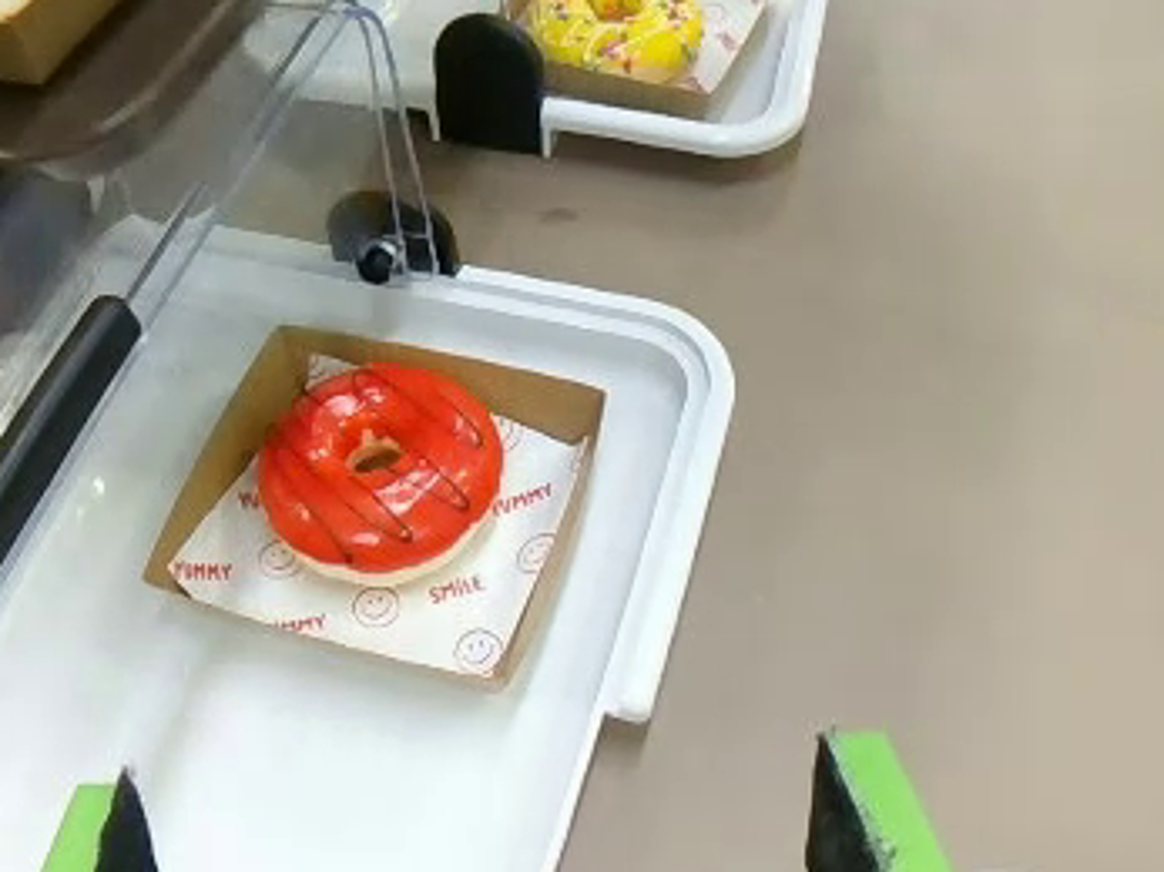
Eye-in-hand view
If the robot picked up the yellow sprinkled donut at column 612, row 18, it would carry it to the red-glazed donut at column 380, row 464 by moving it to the left in the frame.
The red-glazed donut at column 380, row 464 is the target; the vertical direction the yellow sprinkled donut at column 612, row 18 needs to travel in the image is down.
